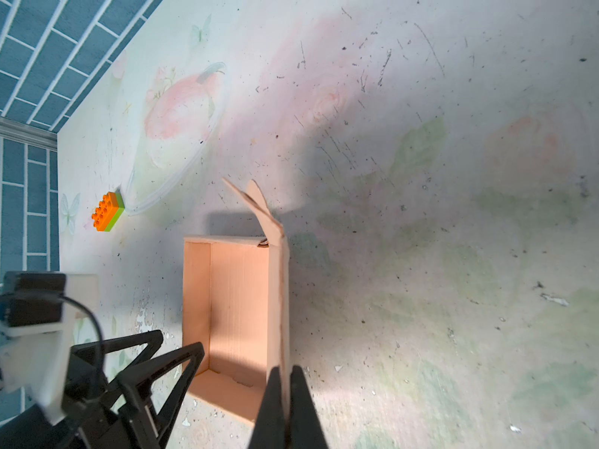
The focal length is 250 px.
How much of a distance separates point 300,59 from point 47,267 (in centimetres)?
72.5

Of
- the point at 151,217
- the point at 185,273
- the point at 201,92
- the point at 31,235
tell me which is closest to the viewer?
the point at 185,273

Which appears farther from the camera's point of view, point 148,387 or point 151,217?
point 151,217

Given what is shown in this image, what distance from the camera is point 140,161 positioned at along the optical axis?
405 mm

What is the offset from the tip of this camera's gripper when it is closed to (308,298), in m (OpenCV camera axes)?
(0.015, 0.011, 0.144)

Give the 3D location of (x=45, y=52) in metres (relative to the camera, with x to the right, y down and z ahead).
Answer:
(-0.469, -0.296, 0.451)

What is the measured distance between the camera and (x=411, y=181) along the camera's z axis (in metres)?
0.204

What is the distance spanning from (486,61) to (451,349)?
7.45 inches

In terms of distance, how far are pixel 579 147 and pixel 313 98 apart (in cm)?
19.1

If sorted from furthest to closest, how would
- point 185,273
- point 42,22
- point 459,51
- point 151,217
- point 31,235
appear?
point 31,235 > point 42,22 > point 151,217 > point 185,273 > point 459,51

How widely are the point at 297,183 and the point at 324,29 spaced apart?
0.142 metres

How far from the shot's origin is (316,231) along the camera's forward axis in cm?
23.8

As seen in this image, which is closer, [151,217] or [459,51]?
[459,51]

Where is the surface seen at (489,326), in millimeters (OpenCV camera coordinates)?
(124, 63, 172)

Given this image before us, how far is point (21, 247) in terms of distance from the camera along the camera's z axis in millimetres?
538

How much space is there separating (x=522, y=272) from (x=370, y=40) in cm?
20.5

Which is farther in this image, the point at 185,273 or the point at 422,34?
the point at 185,273

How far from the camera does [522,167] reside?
0.174 meters

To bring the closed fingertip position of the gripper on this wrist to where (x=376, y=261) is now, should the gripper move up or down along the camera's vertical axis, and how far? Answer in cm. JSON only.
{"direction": "up", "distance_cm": 2.5}

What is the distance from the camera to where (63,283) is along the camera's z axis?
6.31 inches

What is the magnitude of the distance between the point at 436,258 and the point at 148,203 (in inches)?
15.31

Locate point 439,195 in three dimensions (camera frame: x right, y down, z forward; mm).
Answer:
(102, -19, 194)

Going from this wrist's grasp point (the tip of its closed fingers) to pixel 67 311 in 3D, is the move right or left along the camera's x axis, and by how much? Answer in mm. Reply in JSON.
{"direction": "left", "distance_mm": 150}

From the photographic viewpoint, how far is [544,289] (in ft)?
0.532

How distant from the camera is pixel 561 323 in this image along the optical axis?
0.516ft

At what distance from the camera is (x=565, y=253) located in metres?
0.160

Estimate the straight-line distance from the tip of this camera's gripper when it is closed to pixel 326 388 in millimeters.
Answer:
154
